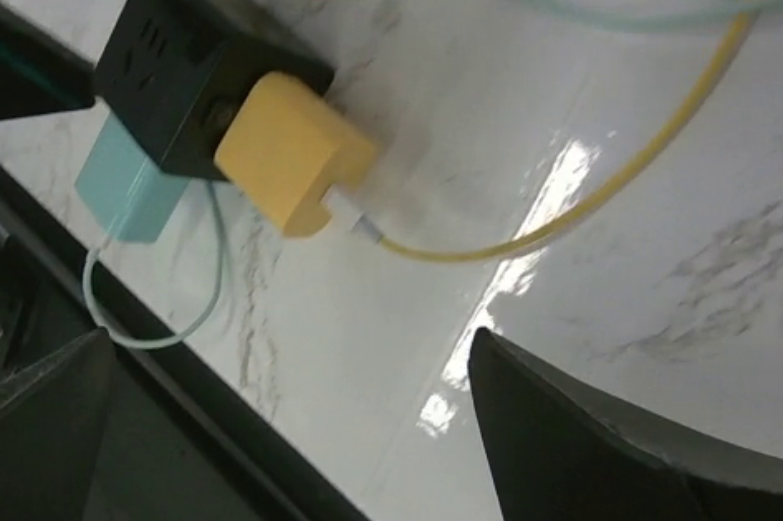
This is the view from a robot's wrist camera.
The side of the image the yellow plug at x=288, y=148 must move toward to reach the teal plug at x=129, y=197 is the left.
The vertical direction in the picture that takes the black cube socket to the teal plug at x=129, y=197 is down.
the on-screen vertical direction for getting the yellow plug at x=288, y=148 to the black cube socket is up
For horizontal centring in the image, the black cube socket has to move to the right.
